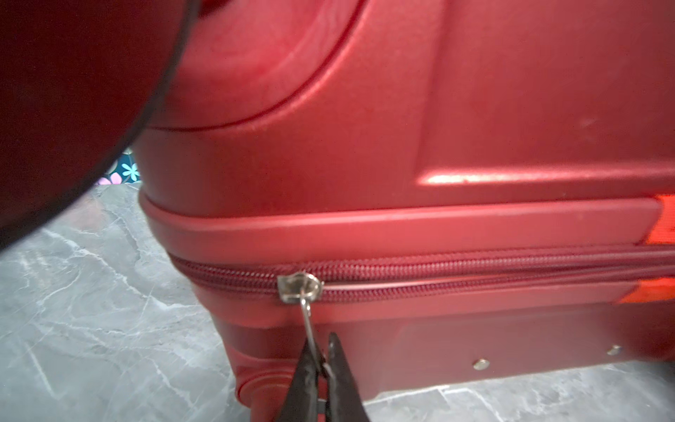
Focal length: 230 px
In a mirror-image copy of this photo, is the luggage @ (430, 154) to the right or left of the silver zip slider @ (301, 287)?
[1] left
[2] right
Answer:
1
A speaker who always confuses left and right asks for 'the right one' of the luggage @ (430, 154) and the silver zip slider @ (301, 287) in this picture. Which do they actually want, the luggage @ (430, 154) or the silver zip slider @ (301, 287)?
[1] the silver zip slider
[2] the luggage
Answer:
1
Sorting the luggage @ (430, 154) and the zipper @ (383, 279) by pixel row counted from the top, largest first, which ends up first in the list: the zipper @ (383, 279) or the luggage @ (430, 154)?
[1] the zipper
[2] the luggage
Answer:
1
